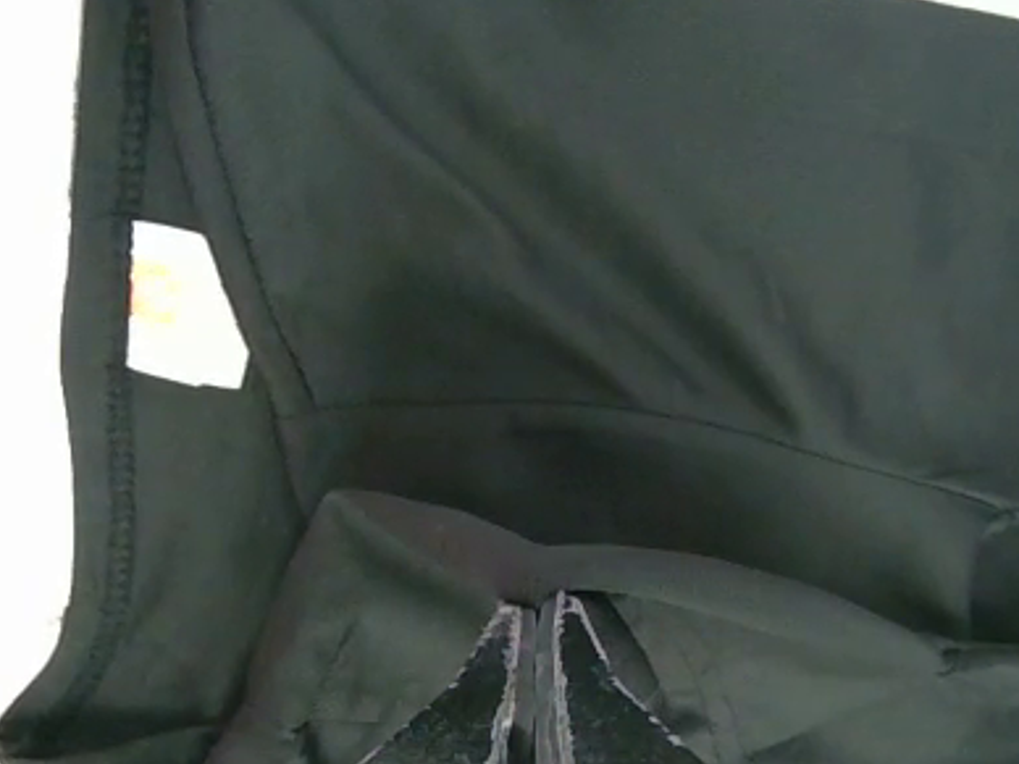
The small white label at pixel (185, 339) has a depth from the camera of 8 inches.
